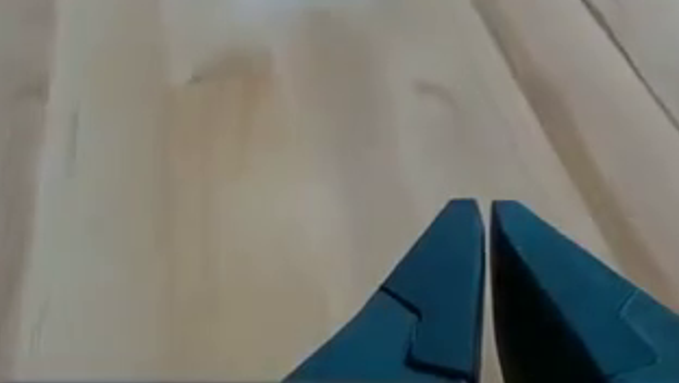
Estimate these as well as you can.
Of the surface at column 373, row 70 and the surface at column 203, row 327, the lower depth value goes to the surface at column 203, row 327.
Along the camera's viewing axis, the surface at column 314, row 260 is 230 millimetres out.
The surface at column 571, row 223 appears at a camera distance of 222 millimetres.
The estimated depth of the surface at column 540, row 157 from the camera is 240 millimetres.
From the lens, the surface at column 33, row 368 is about 223 millimetres away.
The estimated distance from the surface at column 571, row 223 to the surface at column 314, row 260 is 82 millimetres.
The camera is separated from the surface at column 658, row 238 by 213 millimetres.
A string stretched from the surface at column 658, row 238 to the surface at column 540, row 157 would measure 48 millimetres.
